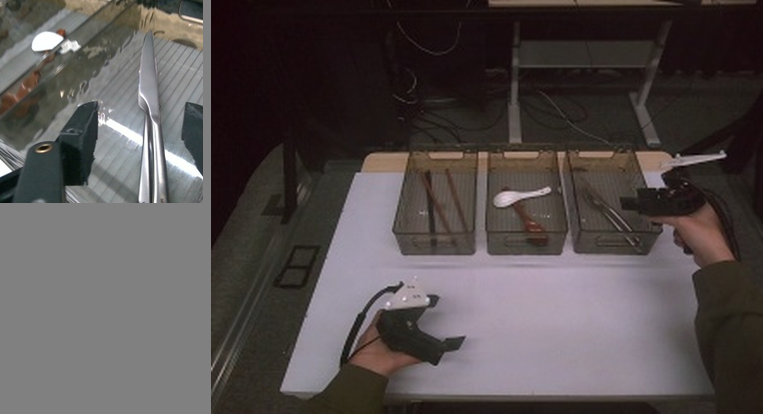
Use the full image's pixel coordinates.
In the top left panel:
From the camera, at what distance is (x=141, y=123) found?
7.98 inches

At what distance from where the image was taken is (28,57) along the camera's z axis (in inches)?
12.39

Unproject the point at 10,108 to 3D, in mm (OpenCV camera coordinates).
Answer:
(-70, 6, 152)

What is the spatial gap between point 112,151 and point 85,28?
13.8cm

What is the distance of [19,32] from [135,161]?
0.898ft

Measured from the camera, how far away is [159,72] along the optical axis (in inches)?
9.36

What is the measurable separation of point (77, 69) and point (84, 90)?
0.104 ft

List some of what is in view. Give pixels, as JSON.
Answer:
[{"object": "steel knife", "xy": [150, 96]}]

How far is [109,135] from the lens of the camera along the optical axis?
0.204 m

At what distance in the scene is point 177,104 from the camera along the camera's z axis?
20.6 cm

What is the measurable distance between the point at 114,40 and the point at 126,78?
2.06 inches

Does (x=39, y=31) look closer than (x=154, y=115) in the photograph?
No

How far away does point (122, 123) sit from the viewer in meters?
0.208

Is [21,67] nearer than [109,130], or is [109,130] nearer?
[109,130]

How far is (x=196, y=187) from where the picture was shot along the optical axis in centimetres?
15.6

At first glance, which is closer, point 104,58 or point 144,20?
point 104,58

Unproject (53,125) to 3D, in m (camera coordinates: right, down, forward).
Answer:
(-0.049, 0.025, 0.200)

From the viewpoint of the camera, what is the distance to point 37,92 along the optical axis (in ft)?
0.538
